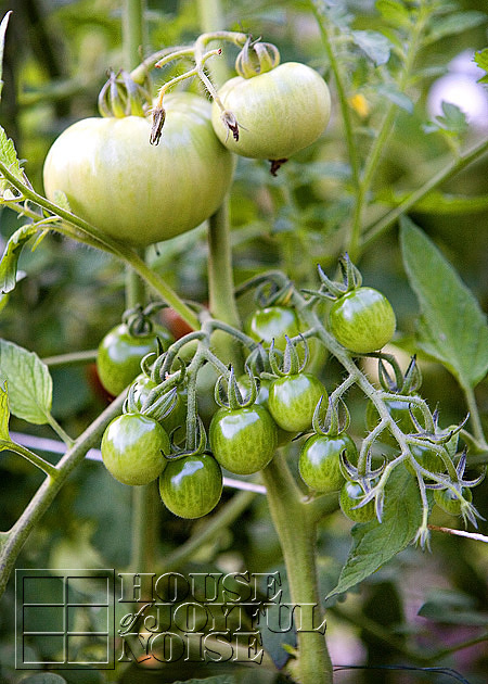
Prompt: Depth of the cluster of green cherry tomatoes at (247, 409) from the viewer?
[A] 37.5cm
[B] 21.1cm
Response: [A]

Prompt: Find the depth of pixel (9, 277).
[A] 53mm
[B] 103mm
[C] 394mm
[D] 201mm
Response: [C]

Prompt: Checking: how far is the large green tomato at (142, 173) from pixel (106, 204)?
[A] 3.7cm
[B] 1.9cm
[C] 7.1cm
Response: [B]

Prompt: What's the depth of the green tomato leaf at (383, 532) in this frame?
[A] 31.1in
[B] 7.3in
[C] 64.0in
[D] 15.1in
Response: [D]

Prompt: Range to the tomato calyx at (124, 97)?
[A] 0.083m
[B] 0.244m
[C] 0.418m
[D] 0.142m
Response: [C]

